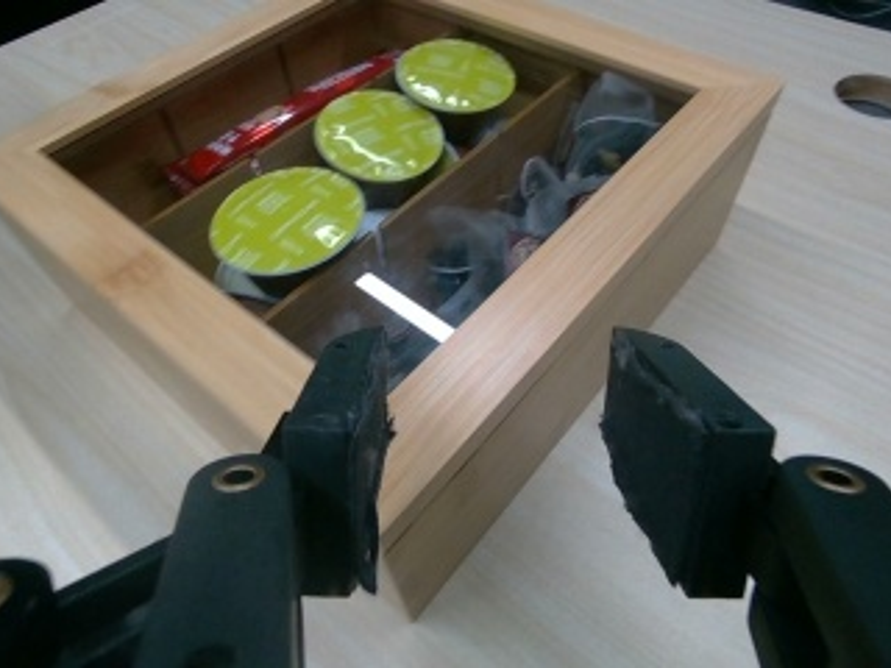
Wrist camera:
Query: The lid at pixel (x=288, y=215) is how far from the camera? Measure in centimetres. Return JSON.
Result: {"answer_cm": 21}
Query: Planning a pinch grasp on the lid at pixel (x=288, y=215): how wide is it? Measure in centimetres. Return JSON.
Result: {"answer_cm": 5}
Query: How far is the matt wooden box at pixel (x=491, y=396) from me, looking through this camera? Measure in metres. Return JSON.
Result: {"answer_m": 0.16}
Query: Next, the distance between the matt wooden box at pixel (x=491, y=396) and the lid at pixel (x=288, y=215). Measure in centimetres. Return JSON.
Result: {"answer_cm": 10}
